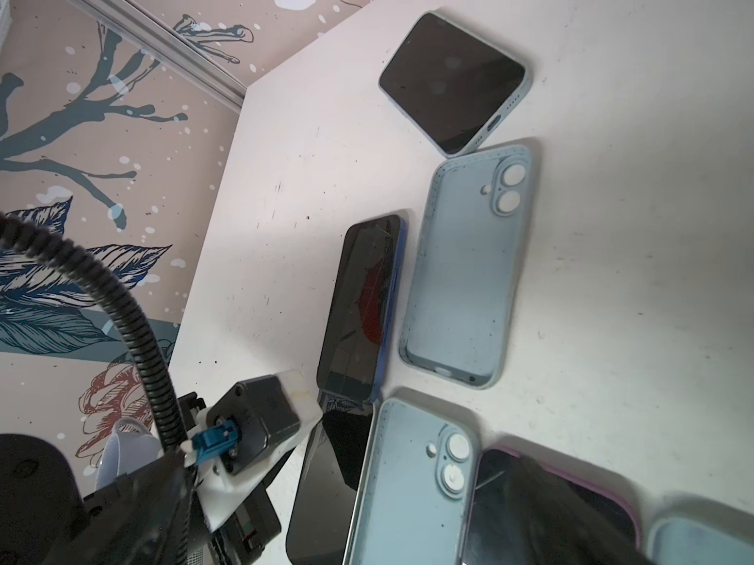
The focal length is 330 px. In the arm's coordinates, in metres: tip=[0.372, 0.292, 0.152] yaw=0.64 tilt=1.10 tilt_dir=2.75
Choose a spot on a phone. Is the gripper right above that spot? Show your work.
Phone: pixel (452, 79)
Where the gripper would land: (518, 453)
Gap right in the picture: about 0.007 m (measured parallel to the ground, though from here the point appears left of the landing spot)
Gap up in the picture: about 0.258 m
Picture right, in the arm's axes = (cos(yaw), sin(yaw)) = (cos(0.64), sin(0.64)) = (0.802, 0.597)
Picture up, in the arm's axes = (-sin(yaw), cos(yaw)) = (-0.597, 0.802)
Move = gap right * picture right + gap up * picture up = 0.007 * (0.802, 0.597) + 0.258 * (-0.597, 0.802) = (-0.148, 0.211) m
Target = tip + move = (0.372, 0.292) + (-0.148, 0.211) = (0.224, 0.503) m
Distance to move = sqrt((-0.148)^2 + 0.211^2) = 0.258 m
Lined up (within 0.02 m)? 0.258 >= 0.02, so no
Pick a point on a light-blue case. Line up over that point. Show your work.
Light-blue case: pixel (471, 239)
Where the gripper would land: (518, 453)
Gap right in the picture: about -0.004 m
Gap up in the picture: about 0.127 m
Picture right, in the arm's axes = (cos(yaw), sin(yaw)) = (cos(0.64), sin(0.64)) = (0.802, 0.597)
Picture up, in the arm's axes = (-sin(yaw), cos(yaw)) = (-0.597, 0.802)
Move = gap right * picture right + gap up * picture up = -0.004 * (0.802, 0.597) + 0.127 * (-0.597, 0.802) = (-0.079, 0.099) m
Target = tip + move = (0.372, 0.292) + (-0.079, 0.099) = (0.293, 0.391) m
Distance to move = sqrt((-0.079)^2 + 0.099^2) = 0.127 m
Lined up to begin with (within 0.02 m)? 0.127 >= 0.02, so no
